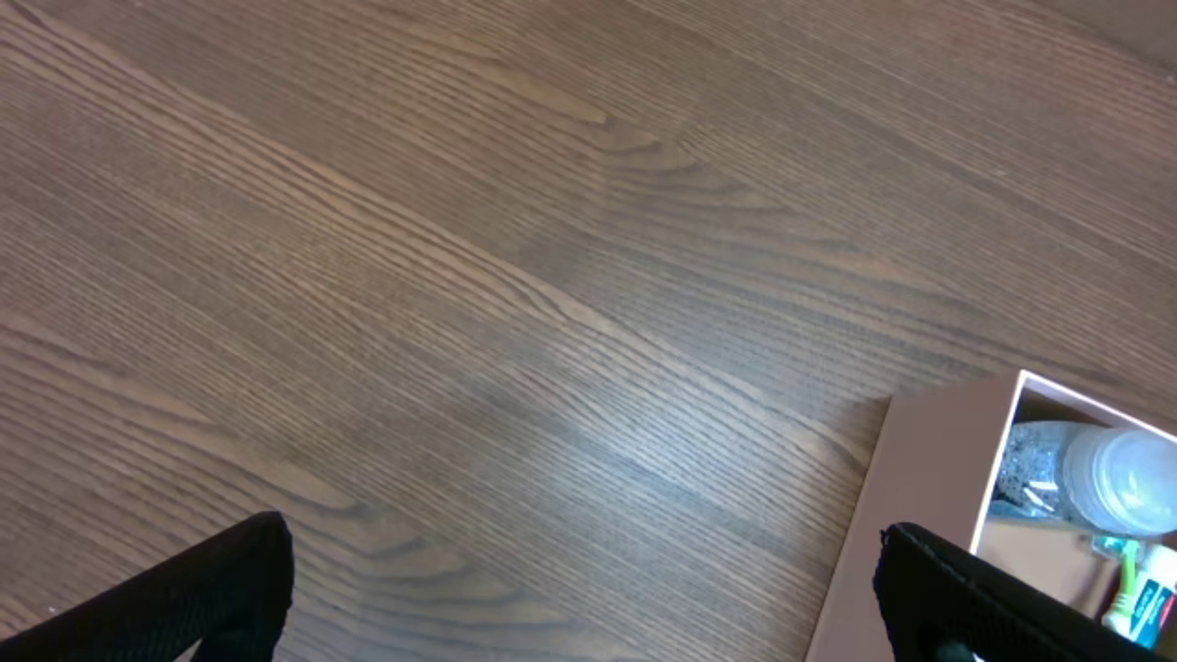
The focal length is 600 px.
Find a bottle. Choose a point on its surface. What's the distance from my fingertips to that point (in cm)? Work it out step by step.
Where the fingertips would meet: at (585, 544), depth ≈ 9.5 cm
Bottle: at (1085, 475), depth ≈ 24.2 cm
Ahead = object depth − fingertip depth = 24.2 − 9.5 = 14.7 cm
Right of the fingertips ≈ 20.3 cm
Down from the fingertips ≈ 2.5 cm
Total distance = √(ahead² + right² + down²) = √(14.7² + 20.3² + 2.5²) = 25.2 cm
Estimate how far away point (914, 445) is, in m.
0.321
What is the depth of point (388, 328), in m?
0.351
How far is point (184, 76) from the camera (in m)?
0.376
